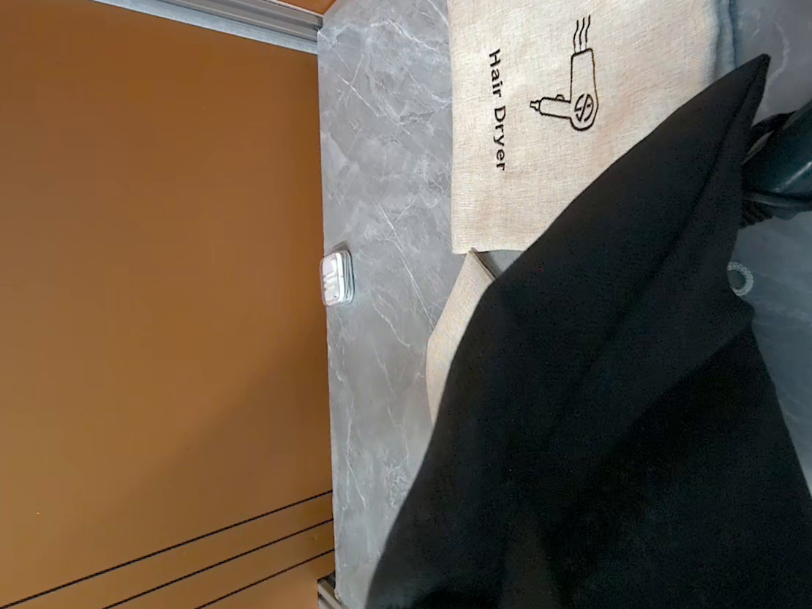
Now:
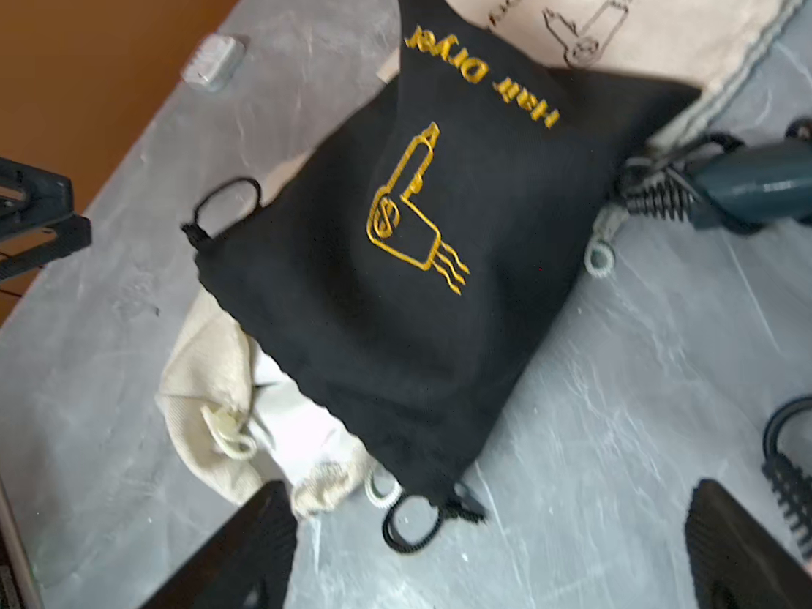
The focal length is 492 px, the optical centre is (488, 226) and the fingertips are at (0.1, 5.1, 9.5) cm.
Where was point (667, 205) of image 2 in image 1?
[748, 216]
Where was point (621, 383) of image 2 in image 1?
[811, 384]
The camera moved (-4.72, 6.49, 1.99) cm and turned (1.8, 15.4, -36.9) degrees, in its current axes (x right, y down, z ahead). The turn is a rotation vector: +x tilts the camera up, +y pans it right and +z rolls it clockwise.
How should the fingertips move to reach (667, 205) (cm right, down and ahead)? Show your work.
Match in image 1: (748, 216)
Lens distortion: small
With the camera's turn undone = (748, 216) rotated by (-1.8, -15.4, 36.9) degrees = (560, 336)
Disparity in y = 336 - 205 = 131 px
Pixels from centre = 336 - 226 = 110 px
Depth = (focal length · move down - pixels from centre · move ahead) / disparity = (492 · 6.49 - 110 · 1.99) / 131 = (3193.08 - 218.9) / 131 = 2974.18 / 131 = 22.7 cm
Right of the camera = (x - centre x) · depth / focal length = (667 - 488) · 22.7 / 492 = 8.3 cm
Down from the camera = (y - centre y) · depth / focal length = (205 - 226) · 22.7 / 492 = -1.0 cm
Offset = (right, down, depth) - fingertips = (8.3, -1.0, 22.7) - (0.1, 5.1, 9.5) = (8.2, -6.1, 13.2) cm
Between the fingers? no
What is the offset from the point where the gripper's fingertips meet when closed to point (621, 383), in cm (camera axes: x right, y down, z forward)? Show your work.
Match in image 1: (811, 384)
Lens distortion: small
With the camera's turn undone = (811, 384) rotated by (-1.8, -15.4, 36.9) degrees = (514, 496)
Disparity in y = 496 - 383 = 113 px
Pixels from centre = 496 - 226 = 270 px
Depth = (focal length · move down - pixels from centre · move ahead) / disparity = (492 · 6.49 - 270 · 1.99) / 113 = (3193.08 - 537.3) / 113 = 2655.78 / 113 = 23.5 cm
Right of the camera ≈ 6.4 cm
Down from the camera ≈ 7.0 cm
Offset = (right, down, depth) - fingertips = (6.4, 7.0, 23.5) - (0.1, 5.1, 9.5) = (6.3, 1.9, 14.0) cm
Between the fingers? no
